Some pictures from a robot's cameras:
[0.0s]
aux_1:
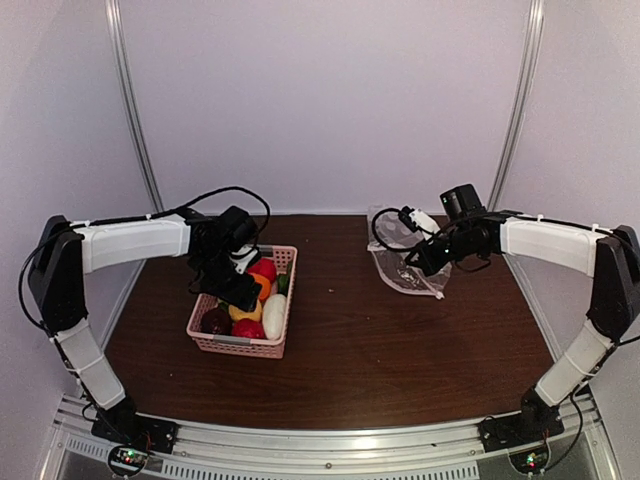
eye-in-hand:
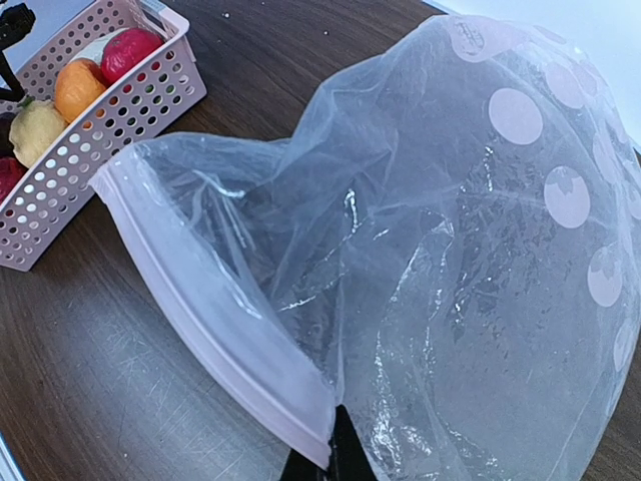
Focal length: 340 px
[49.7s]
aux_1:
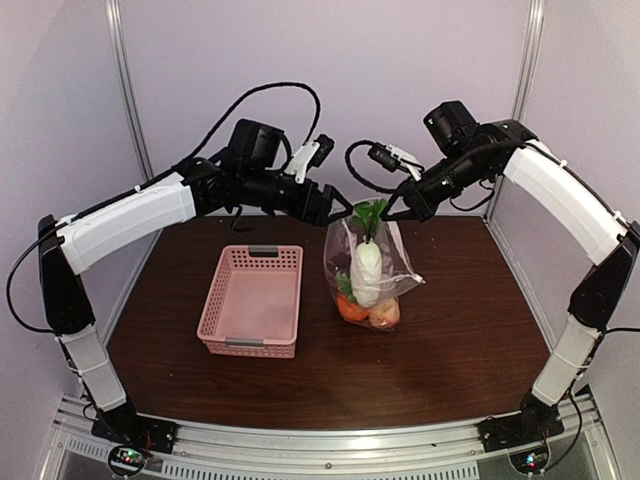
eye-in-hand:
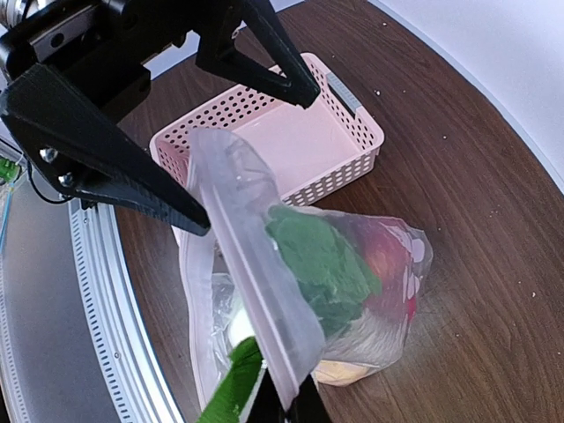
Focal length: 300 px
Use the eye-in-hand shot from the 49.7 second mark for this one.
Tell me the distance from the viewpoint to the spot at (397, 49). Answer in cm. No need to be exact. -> 50
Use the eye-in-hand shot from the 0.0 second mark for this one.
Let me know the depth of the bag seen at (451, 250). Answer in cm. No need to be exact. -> 23
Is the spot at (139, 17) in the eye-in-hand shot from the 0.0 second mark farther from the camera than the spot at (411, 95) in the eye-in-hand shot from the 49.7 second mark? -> No.
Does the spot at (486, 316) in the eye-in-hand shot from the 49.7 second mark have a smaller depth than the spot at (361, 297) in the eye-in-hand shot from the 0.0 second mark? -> No.
